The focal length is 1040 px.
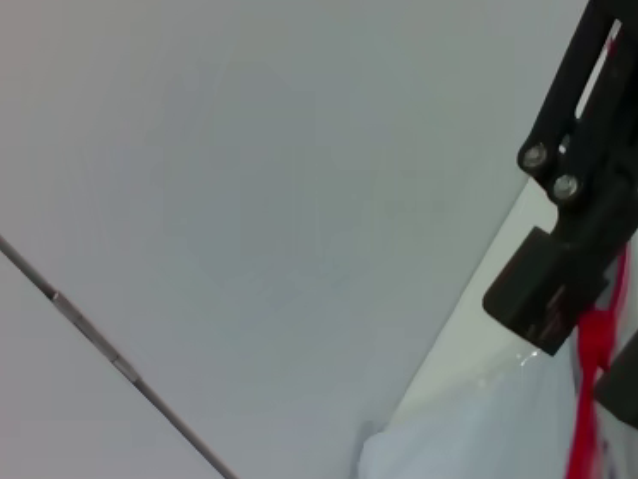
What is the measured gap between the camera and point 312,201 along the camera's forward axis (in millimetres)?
436

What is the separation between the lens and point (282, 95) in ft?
1.39

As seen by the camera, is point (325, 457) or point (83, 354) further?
point (325, 457)

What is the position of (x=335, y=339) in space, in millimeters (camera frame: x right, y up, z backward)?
(7, -42, -443)

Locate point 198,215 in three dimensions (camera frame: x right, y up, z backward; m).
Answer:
(-0.046, 0.009, -0.395)

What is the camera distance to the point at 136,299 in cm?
37.7

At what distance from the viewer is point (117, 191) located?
0.37 metres

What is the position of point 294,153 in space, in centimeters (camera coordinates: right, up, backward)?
(-1.0, 3.5, -42.9)

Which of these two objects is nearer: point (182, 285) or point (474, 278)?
point (182, 285)

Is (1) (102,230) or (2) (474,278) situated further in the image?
(2) (474,278)

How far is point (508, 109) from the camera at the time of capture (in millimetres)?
530

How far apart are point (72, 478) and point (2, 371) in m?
0.05

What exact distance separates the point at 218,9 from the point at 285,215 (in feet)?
0.28

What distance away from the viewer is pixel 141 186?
0.38 m

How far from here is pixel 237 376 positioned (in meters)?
0.41

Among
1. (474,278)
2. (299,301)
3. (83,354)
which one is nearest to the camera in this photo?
(83,354)

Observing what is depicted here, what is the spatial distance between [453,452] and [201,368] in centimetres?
10.9

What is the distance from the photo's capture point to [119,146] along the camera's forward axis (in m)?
0.37

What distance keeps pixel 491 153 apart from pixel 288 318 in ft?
0.51

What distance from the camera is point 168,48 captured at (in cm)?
38.8

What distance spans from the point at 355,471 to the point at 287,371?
0.06 meters

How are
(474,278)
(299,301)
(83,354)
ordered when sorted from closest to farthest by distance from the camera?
(83,354), (299,301), (474,278)

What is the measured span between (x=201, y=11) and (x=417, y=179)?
0.14 m
